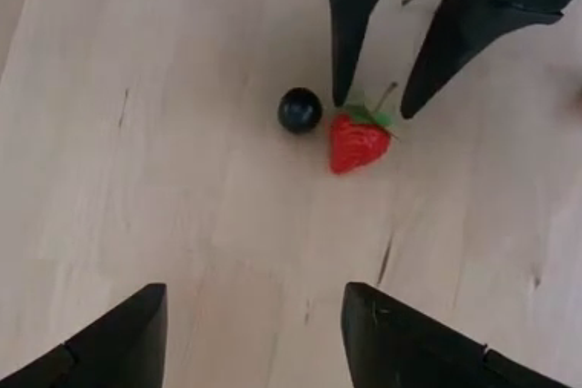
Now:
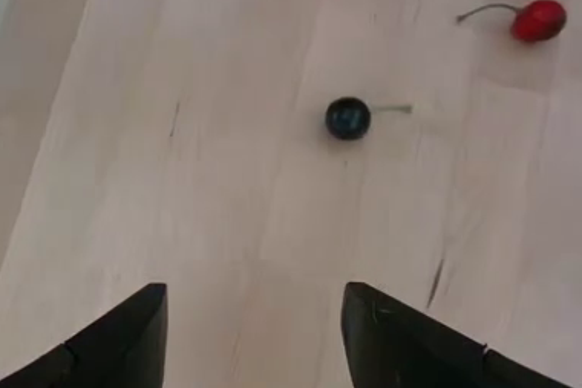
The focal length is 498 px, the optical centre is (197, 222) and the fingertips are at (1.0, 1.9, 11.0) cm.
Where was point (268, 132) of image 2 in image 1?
[218, 122]
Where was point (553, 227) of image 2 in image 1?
[493, 208]
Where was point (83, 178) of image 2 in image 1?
[31, 168]
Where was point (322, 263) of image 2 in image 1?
[276, 249]
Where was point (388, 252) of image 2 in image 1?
[339, 237]
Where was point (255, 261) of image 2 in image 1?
[208, 249]
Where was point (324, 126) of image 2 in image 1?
[276, 119]
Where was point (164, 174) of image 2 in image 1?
[115, 163]
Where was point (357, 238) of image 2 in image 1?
[309, 225]
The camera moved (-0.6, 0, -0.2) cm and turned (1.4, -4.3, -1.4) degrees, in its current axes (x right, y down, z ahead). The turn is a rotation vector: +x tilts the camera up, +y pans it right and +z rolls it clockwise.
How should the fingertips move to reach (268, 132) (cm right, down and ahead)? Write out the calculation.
In image 1: (218, 122)
Lens distortion: small
With the camera's turn undone = (218, 122) rotated by (-1.4, 4.3, 1.4) degrees = (258, 135)
Shift in x = 258 - 268 = -10 px
Pixels from centre = 258 - 197 = 61 px
Depth = (focal length × move right - pixels from centre × move ahead) / shift = (498 × (-0.6) - 61 × (-0.2)) / (-10) = (-298.8 - (-12.2)) / (-10) = -286.6 / (-10) = 28.7 cm
Right of the camera = (x - centre x) × depth / focal length = (268 - 197) × 28.7 / 498 = 4.1 cm
Down from the camera = (y - centre y) × depth / focal length = (132 - 222) × 28.7 / 498 = -5.2 cm
From the fingertips = (right, down, depth) - fingertips = (4.1, -5.2, 28.7) - (1.0, 1.9, 11.0) = (3.1, -7.1, 17.7) cm
Is that point where the fingertips would close? no
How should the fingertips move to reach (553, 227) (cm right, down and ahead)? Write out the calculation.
In image 1: (493, 208)
Lens distortion: small
With the camera's turn undone = (493, 208) rotated by (-1.4, 4.3, 1.4) degrees = (546, 228)
Shift in x = 546 - 553 = -7 px, too small to triangulate
Depth ≈ 27.8 cm
Right of the camera ≈ 20.2 cm
Down from the camera ≈ 0.3 cm
From the fingertips = (right, down, depth) - fingertips = (20.2, 0.3, 27.8) - (1.0, 1.9, 11.0) = (19.2, -1.6, 16.8) cm
Is that point where the fingertips would close? no
